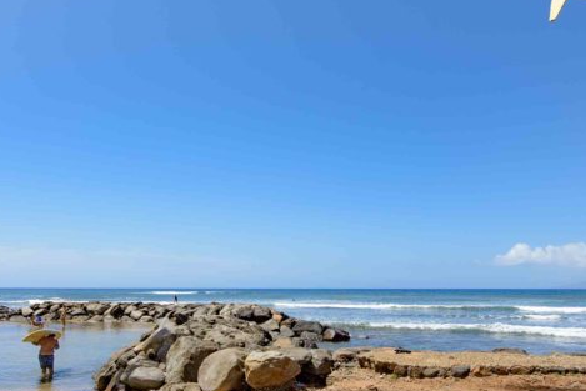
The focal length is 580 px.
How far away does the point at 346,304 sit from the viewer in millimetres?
62609

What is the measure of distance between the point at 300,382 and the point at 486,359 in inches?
266

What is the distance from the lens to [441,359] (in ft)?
48.8

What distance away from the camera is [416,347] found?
21.6m

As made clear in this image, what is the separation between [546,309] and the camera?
4965cm

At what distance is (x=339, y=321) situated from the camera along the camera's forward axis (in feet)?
123

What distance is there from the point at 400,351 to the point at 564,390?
6878 mm

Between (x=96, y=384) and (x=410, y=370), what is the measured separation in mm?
6691

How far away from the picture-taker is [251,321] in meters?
28.8

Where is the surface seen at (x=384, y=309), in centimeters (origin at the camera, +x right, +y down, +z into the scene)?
(818, 1037, 5149)

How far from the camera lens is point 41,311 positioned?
4246 cm

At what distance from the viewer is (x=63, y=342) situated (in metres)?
23.1

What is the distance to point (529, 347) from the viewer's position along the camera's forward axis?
22.5 m

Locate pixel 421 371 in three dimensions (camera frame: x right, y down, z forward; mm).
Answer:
(2609, 3607, 11550)

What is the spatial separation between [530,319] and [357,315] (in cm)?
1222

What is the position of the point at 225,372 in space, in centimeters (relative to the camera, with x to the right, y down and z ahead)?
(-115, 304, 966)

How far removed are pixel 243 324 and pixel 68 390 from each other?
13.0m
